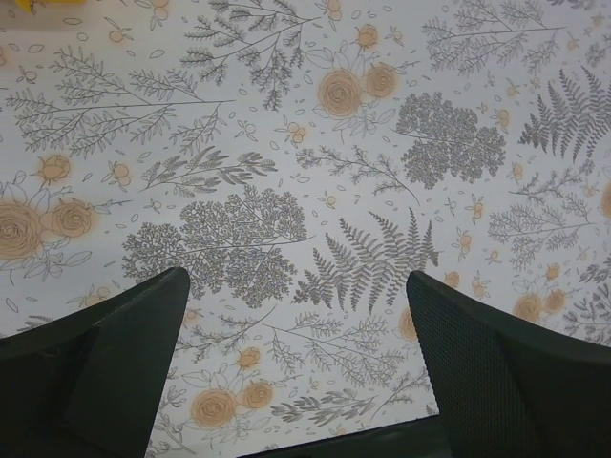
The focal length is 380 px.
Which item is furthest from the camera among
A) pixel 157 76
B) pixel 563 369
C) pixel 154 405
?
pixel 157 76

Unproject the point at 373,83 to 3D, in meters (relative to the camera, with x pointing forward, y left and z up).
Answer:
(0.331, -0.067, 0.132)

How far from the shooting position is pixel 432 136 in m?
0.356

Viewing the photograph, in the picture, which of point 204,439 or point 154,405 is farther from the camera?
point 204,439

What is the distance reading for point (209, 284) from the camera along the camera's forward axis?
12.57 inches

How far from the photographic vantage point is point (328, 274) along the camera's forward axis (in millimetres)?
349

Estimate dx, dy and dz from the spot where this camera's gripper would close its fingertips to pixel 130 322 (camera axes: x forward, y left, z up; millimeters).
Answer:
(-48, 44, -6)

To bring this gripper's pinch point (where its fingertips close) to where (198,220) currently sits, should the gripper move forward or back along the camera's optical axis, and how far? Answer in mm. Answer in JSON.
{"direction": "forward", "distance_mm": 159}

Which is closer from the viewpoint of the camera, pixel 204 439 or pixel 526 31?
pixel 204 439

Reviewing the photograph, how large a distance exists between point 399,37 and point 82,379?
35.2cm

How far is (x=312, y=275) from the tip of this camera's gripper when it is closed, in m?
0.197

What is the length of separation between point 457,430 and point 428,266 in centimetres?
29.0

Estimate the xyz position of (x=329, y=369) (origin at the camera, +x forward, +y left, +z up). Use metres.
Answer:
(0.366, -0.031, -0.134)

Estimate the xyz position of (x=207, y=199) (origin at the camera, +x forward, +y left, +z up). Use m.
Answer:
(0.308, 0.074, 0.027)

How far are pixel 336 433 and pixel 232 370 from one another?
134 millimetres

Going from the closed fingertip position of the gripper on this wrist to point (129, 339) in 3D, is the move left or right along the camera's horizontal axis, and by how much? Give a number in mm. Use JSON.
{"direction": "left", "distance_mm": 44}

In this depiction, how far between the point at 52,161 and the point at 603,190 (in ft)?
1.838

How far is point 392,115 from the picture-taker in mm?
341

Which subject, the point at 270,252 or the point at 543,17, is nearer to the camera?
the point at 270,252

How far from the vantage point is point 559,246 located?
1.395 ft

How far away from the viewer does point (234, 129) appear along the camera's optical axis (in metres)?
0.305

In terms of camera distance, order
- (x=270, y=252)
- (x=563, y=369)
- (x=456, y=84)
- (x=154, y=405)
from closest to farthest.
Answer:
(x=563, y=369) → (x=154, y=405) → (x=270, y=252) → (x=456, y=84)

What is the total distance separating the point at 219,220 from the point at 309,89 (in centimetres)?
13.5

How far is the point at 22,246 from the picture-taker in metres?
0.276

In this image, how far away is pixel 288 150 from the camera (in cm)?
32.0

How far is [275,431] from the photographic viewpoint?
36.0cm
